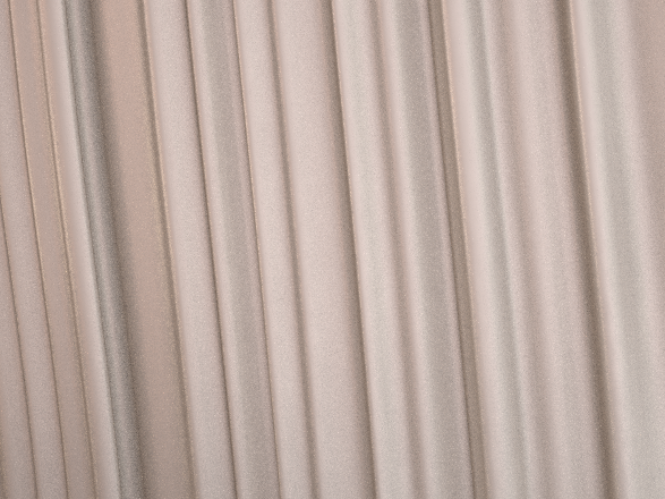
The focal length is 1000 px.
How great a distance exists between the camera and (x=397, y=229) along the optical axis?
0.91 m

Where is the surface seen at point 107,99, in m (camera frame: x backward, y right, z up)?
(-1.11, -0.25, 0.17)

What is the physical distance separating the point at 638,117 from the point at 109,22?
0.59m

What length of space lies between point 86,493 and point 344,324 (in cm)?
44

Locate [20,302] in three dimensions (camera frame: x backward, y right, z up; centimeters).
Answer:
(-122, -38, -6)

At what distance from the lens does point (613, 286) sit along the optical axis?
79 centimetres

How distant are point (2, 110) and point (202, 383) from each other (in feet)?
1.42

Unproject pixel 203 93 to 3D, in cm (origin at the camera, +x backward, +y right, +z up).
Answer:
(-102, -13, 16)

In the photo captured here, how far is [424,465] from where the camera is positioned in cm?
92

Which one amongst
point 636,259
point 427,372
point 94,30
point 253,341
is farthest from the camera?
point 94,30

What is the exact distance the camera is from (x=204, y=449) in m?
1.06

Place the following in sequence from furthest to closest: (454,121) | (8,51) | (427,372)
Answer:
(8,51) → (427,372) → (454,121)

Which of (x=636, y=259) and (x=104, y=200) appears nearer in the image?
(x=636, y=259)

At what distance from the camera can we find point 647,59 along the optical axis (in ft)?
2.53

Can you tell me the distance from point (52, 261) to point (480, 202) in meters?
0.56

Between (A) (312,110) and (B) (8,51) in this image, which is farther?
(B) (8,51)

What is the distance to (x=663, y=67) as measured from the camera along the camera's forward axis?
761 millimetres

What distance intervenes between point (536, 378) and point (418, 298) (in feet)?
0.41

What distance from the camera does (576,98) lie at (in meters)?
0.79

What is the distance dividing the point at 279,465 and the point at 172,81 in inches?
16.1

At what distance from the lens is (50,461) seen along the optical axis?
1229mm

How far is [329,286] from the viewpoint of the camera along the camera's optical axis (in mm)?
959
